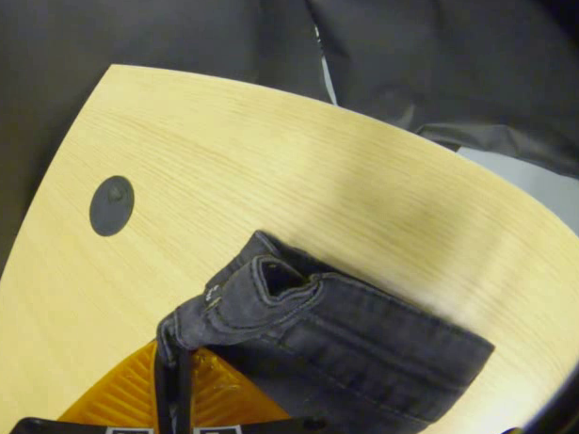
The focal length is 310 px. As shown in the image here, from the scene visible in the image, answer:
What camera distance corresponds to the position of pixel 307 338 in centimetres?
13.8

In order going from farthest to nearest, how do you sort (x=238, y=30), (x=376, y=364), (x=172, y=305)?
(x=238, y=30)
(x=172, y=305)
(x=376, y=364)

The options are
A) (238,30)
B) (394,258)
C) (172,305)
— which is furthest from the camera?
(238,30)

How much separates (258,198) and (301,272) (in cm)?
5.7

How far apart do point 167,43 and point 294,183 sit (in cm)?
28.2

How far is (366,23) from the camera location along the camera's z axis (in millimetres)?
494

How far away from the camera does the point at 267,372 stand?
0.14m

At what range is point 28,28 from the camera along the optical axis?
0.15m

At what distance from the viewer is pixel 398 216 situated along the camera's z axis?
6.05 inches

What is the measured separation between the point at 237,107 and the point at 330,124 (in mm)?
70

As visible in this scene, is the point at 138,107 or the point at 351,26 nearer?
the point at 138,107

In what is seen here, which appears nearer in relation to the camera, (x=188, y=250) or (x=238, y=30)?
(x=188, y=250)

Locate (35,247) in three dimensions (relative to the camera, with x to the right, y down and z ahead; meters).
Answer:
(-0.267, 0.038, 0.239)

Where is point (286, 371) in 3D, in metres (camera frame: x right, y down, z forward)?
(0.005, 0.085, 0.134)

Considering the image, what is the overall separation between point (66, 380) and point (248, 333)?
21.5 centimetres

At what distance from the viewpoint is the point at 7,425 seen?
7.60 inches

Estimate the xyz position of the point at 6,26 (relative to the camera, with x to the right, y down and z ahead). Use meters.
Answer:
(-0.228, -0.213, 0.130)

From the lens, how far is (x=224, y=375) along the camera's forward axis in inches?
4.13

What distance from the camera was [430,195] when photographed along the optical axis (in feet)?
0.49

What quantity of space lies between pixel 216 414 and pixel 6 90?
1.092ft

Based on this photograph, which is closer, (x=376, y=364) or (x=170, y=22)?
(x=376, y=364)

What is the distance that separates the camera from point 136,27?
0.25 meters

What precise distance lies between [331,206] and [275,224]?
0.03 metres
